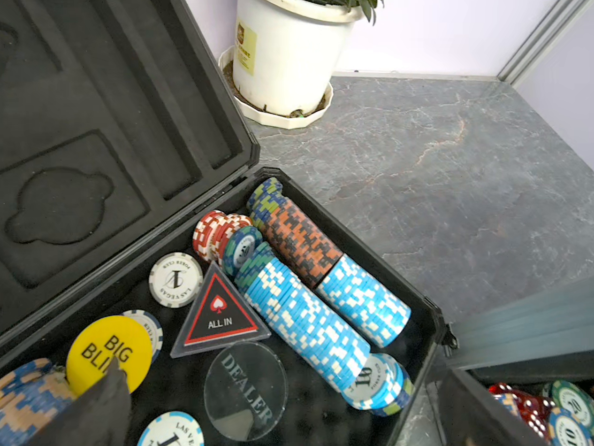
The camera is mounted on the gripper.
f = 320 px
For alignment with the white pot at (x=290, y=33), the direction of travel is right.
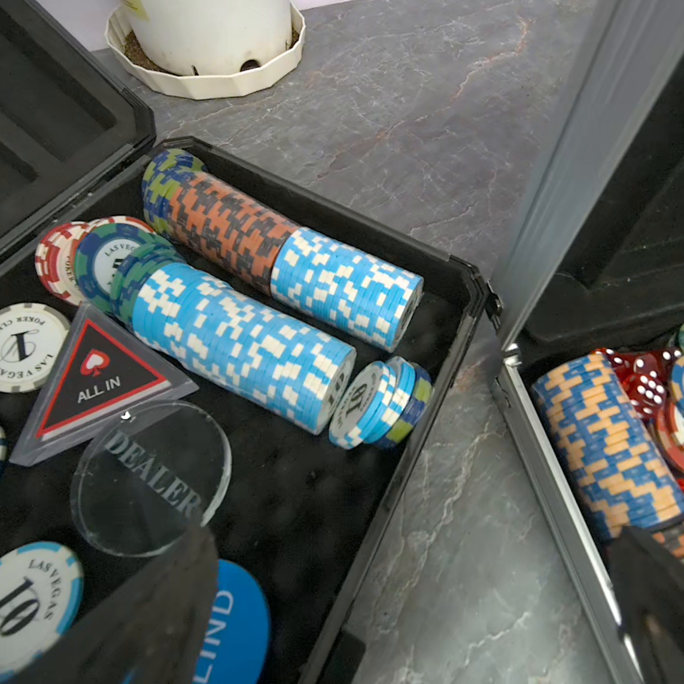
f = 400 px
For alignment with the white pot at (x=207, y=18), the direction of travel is left.
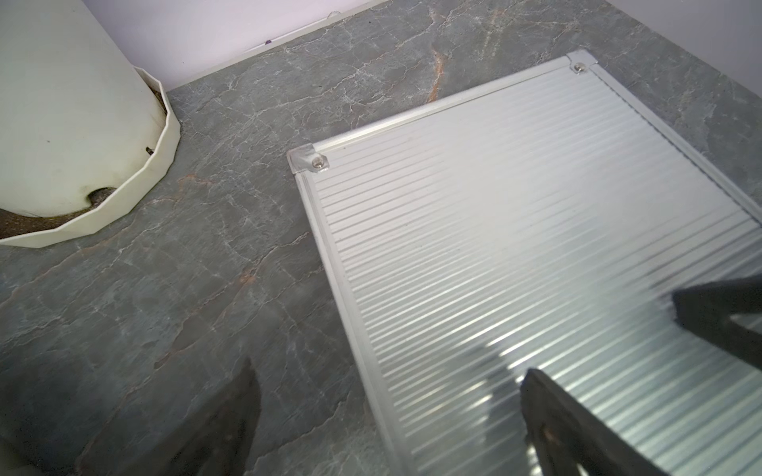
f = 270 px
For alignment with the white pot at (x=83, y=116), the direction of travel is left.
